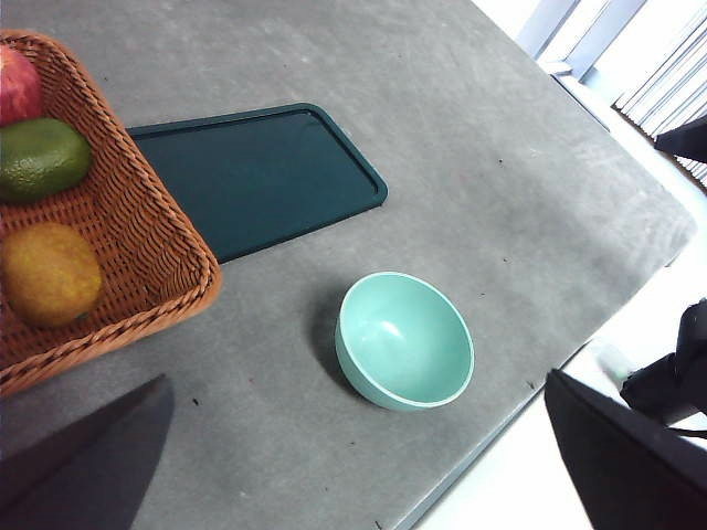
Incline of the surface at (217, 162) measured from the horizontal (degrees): 1°
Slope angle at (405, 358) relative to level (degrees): 23°
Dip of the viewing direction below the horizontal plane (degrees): 47°
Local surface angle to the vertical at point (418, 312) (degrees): 31°
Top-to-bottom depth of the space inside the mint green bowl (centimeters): 5 centimeters
